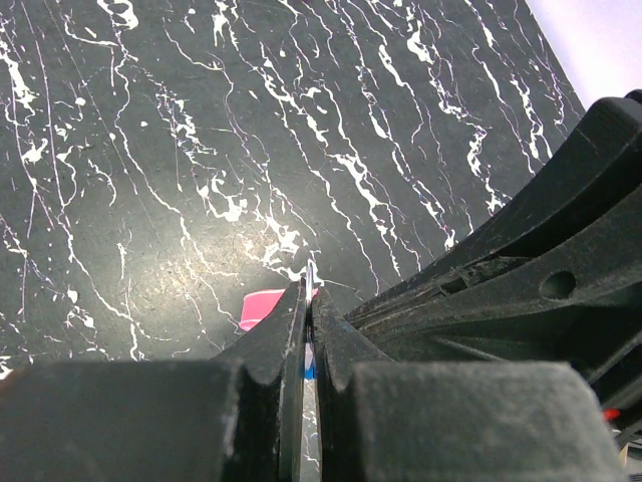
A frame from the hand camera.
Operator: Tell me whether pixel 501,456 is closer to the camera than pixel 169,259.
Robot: yep
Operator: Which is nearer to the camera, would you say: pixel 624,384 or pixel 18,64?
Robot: pixel 624,384
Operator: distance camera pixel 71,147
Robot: about 300 millimeters
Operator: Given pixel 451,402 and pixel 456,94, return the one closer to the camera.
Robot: pixel 451,402
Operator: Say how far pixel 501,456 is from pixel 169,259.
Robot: about 307 millimeters
